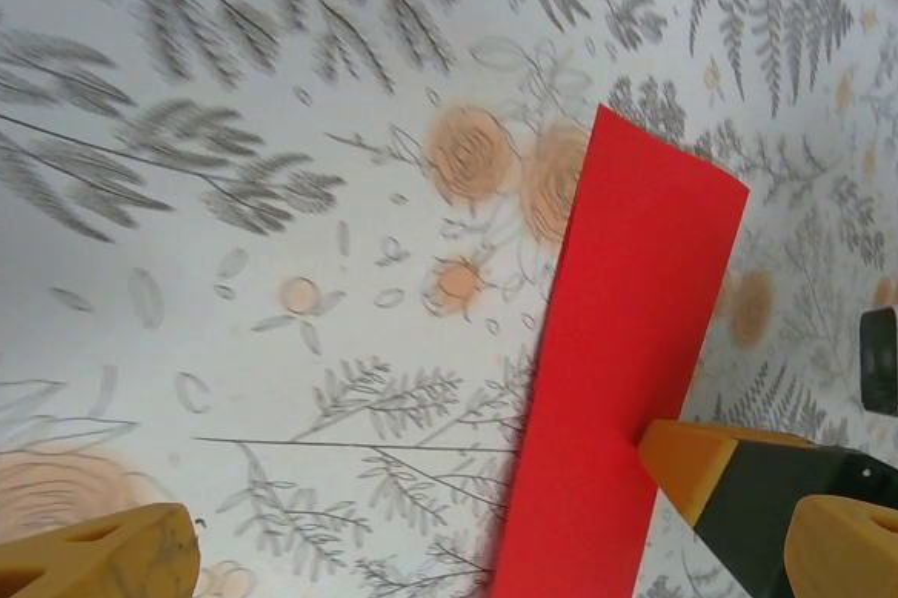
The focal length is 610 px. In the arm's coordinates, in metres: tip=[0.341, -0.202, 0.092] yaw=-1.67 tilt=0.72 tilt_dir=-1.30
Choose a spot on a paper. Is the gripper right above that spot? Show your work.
Paper: at (615, 398)
Where the gripper would land: (288, 394)
Error right in the image ≈ 0.130 m
Error up in the image ≈ -0.033 m
Image right, in the arm's axes = (cos(yaw), sin(yaw)) = (cos(-1.67), sin(-1.67)) = (-0.099, -0.995)
Image up, in the arm's axes = (-sin(yaw), cos(yaw)) = (0.995, -0.099)
Move = error right × image right + error up × image up = 0.130 × (-0.099, -0.995) + (-0.033) × (0.995, -0.099) = (-0.046, -0.126) m
Goal = tip + move = (0.341, -0.202) + (-0.046, -0.126) = (0.295, -0.328) m
Distance to move = √((-0.046)² + (-0.126)²) = 0.134 m
Lined up (within 0.02 m)? 0.134 ≥ 0.02, so no
